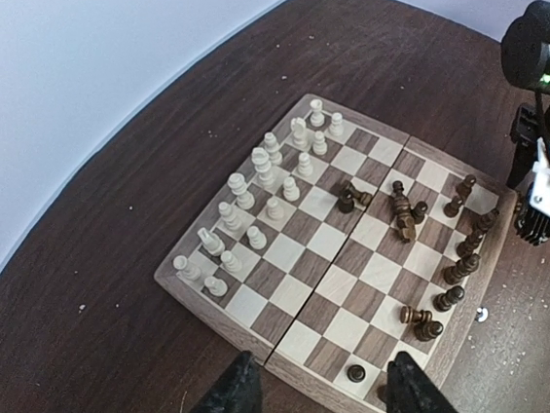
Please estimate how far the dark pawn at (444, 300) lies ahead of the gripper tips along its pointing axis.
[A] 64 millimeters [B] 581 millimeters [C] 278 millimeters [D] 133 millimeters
D
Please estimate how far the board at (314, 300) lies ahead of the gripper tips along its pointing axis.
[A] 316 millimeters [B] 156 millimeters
B
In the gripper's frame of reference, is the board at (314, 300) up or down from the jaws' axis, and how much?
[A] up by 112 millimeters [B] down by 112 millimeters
B
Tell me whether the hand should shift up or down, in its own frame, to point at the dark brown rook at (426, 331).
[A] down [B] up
A
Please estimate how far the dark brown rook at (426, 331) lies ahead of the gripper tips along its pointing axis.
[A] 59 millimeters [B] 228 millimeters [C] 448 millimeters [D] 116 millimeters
D
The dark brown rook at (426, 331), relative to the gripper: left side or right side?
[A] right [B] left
A
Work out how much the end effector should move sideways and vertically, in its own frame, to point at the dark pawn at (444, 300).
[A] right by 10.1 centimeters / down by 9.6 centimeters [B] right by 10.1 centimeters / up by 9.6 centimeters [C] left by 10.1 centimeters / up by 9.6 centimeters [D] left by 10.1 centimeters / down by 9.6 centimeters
A
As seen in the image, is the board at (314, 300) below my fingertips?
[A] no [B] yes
A
